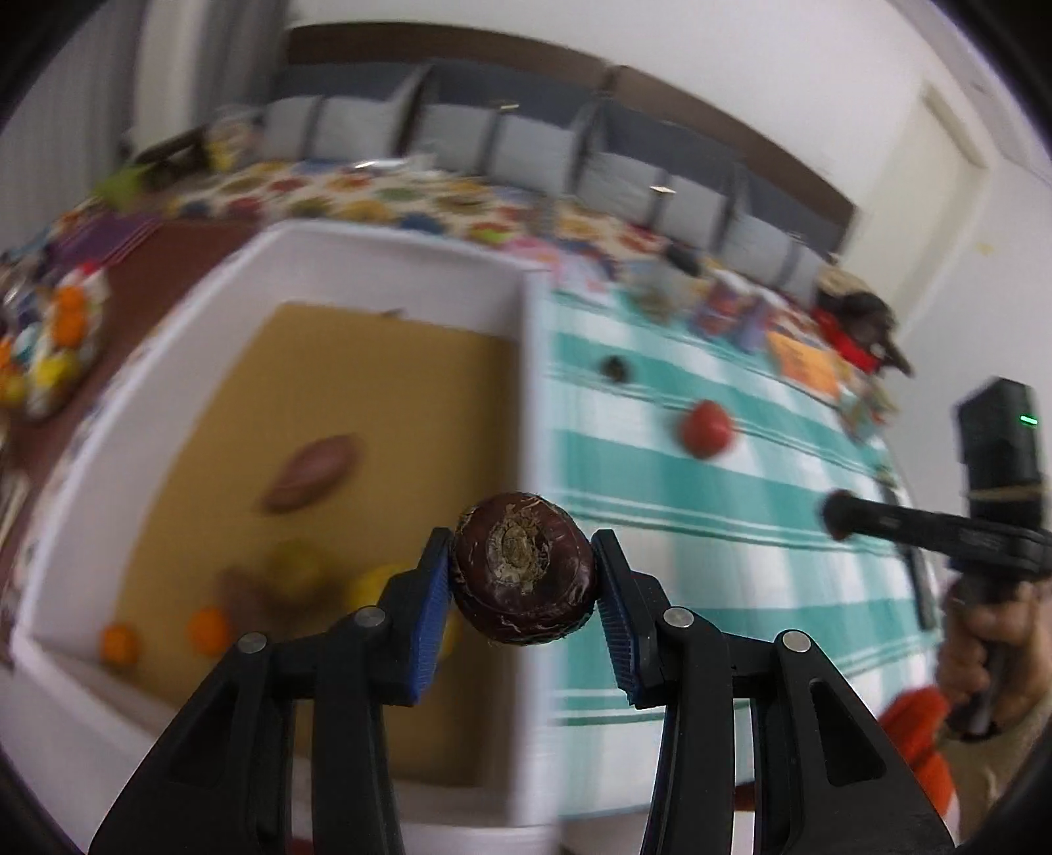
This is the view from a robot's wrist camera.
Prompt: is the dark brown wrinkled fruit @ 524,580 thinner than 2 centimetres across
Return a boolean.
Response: False

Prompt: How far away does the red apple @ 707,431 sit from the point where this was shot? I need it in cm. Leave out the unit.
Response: 40.8

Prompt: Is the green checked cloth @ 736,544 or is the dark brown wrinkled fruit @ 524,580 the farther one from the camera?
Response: green checked cloth

